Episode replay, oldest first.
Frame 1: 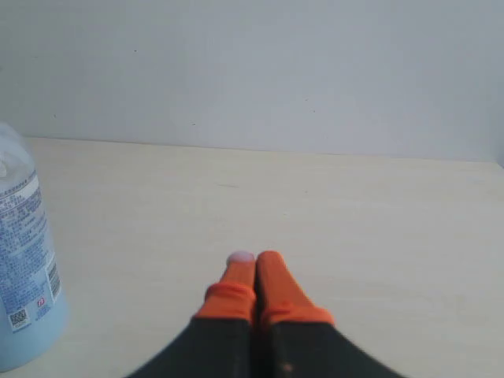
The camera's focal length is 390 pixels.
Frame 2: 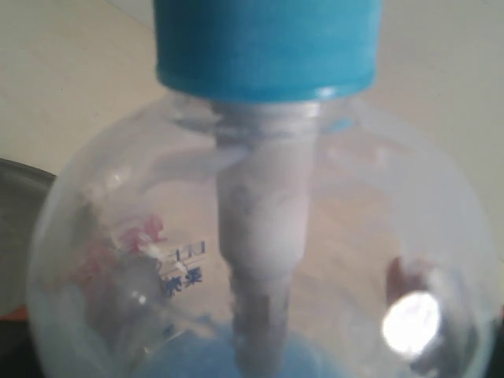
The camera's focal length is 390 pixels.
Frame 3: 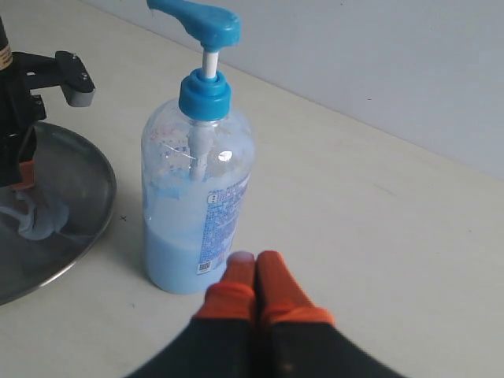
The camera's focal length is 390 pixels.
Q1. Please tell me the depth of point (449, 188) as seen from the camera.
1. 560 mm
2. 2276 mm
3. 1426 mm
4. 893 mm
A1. 1

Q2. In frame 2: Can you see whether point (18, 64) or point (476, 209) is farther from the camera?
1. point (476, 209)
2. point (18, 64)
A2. 1

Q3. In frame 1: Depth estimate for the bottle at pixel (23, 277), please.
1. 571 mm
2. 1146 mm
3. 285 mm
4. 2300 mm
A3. 3

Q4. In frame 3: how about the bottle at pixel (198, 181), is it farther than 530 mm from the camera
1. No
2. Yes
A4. 1

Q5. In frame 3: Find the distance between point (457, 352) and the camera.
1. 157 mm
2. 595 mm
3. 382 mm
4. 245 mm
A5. 3

